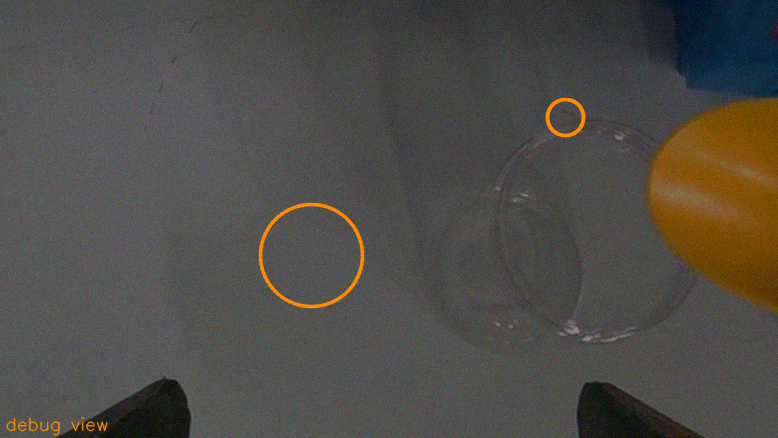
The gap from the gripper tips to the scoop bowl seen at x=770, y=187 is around 5.6 inches.
